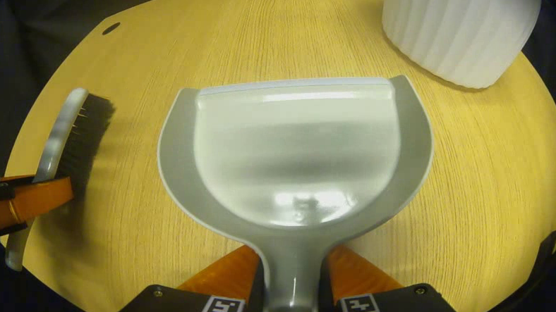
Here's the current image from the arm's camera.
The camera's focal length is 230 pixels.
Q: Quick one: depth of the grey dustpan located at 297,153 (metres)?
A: Around 0.171 m
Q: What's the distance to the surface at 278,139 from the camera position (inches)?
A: Around 6.9 in
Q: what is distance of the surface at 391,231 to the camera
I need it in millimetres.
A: Around 158 mm
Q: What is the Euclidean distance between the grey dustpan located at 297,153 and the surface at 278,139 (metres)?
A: Around 0.019 m
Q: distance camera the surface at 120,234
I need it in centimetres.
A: Around 17.9 cm
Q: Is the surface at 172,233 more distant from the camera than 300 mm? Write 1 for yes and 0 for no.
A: 0
